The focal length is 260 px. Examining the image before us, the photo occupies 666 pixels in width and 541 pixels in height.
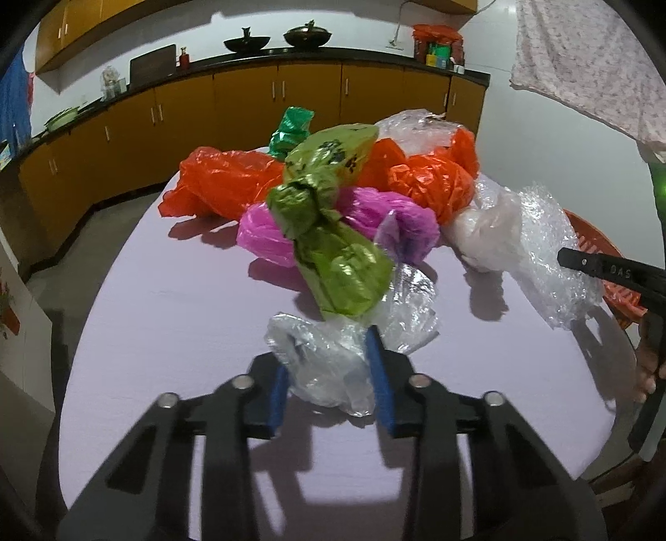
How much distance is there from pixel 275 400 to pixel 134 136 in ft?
5.95

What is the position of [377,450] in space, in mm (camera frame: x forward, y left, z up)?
(106, -23, -91)

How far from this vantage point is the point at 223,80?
1.05m

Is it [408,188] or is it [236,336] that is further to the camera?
[408,188]

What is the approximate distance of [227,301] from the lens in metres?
0.17

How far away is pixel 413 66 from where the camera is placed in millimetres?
1199

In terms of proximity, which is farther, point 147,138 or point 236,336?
point 147,138

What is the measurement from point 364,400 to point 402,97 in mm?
1791

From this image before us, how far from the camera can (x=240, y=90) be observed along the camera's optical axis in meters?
1.13

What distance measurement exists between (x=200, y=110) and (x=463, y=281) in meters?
1.61

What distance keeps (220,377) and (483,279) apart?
216 mm

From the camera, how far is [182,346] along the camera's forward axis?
0.14 meters

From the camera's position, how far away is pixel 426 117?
21.0cm

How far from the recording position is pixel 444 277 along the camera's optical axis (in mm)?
196

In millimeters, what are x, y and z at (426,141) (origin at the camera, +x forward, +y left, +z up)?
(216, -93, 128)

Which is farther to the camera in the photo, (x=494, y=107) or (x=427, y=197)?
(x=494, y=107)

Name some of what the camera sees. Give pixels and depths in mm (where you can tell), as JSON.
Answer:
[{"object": "lilac table", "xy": [174, 299], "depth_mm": 172}, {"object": "clear plastic bag", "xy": [329, 361]}, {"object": "green bag", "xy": [336, 262], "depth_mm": 126}]

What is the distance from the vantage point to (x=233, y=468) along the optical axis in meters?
0.04
